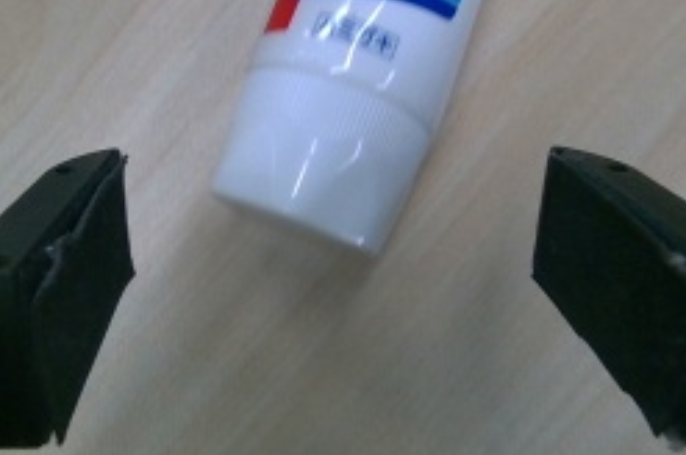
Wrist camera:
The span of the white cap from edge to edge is 3 cm.
